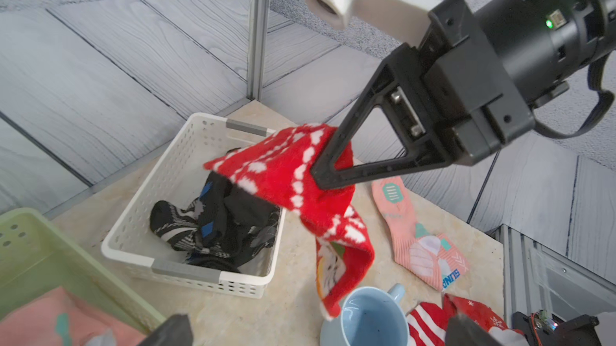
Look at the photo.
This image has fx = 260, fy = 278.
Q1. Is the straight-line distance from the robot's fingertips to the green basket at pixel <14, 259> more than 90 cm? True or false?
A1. false

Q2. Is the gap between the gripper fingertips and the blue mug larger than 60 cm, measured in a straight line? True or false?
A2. false

